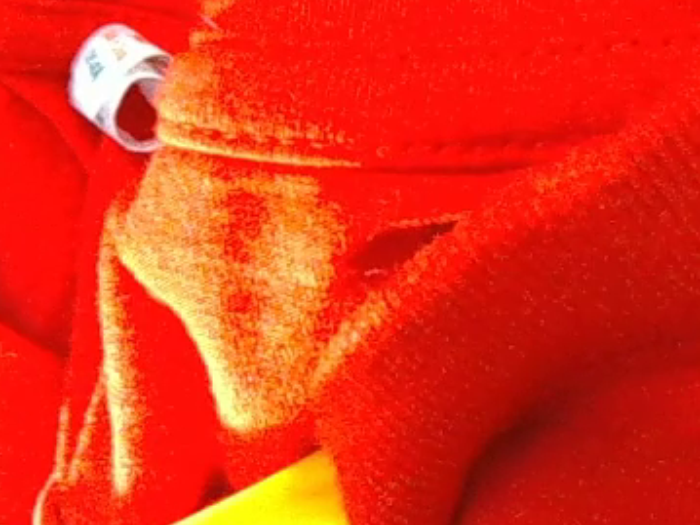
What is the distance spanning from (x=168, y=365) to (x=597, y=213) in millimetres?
65

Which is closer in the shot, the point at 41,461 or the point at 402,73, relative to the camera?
the point at 402,73

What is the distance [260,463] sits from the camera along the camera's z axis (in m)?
0.100

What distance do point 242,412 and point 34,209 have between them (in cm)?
5.4

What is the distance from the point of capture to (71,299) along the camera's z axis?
0.128 m

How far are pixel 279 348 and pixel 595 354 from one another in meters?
0.040

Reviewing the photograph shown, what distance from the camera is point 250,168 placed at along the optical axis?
9.7 cm

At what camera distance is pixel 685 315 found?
2.82 inches

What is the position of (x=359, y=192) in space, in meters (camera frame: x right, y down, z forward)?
(0.001, -0.009, 0.093)

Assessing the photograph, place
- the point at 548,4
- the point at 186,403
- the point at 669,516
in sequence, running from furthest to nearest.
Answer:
the point at 186,403 > the point at 548,4 > the point at 669,516

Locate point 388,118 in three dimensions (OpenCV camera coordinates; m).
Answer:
(0.005, -0.017, 0.090)

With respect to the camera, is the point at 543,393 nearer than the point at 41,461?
Yes

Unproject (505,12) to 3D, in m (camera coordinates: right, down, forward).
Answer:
(0.019, -0.030, 0.088)

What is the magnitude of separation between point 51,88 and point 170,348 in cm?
4.8

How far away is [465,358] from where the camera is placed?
2.92 inches

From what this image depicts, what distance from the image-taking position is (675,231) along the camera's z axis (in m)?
0.069

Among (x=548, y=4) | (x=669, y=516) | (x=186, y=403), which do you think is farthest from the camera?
(x=186, y=403)

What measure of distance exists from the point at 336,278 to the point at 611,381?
0.035 metres

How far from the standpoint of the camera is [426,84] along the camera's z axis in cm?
8.9

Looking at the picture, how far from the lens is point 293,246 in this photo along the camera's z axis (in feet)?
0.310

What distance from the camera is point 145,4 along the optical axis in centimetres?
11.7

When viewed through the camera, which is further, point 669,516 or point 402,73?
point 402,73

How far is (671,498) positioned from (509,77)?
0.161ft
